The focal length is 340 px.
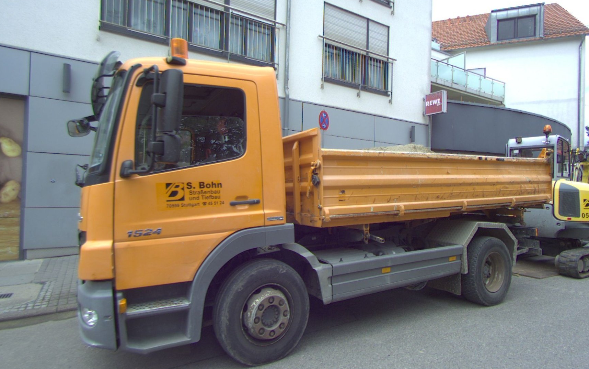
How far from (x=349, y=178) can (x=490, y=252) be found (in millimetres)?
2633

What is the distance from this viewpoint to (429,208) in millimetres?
3894

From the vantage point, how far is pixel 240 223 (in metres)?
2.80

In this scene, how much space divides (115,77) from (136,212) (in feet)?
3.16

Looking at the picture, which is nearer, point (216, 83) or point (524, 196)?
point (216, 83)

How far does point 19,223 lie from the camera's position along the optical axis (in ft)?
19.9

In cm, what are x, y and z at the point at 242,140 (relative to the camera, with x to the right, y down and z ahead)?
(-43, -36, 285)

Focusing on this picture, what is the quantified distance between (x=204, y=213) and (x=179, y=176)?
0.33 metres

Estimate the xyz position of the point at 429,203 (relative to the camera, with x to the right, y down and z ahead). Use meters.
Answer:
(1.53, 0.21, 3.83)

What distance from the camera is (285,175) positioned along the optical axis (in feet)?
12.0

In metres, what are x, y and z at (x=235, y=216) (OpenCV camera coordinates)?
(-0.49, 0.25, 2.79)

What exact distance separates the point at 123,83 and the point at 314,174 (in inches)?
66.8

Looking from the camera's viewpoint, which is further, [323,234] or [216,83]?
[323,234]

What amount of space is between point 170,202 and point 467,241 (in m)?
3.75

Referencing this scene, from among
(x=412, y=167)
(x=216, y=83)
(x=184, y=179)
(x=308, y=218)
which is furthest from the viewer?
(x=412, y=167)

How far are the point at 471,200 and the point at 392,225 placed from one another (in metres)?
1.01

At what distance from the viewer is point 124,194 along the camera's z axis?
241 centimetres

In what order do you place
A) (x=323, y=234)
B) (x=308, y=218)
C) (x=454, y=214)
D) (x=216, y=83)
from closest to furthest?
(x=216, y=83) → (x=308, y=218) → (x=323, y=234) → (x=454, y=214)

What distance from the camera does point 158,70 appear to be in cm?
235

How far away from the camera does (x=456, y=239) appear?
420cm

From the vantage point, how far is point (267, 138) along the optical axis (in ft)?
9.66

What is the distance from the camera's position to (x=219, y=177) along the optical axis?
8.99 feet

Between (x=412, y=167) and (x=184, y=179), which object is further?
(x=412, y=167)
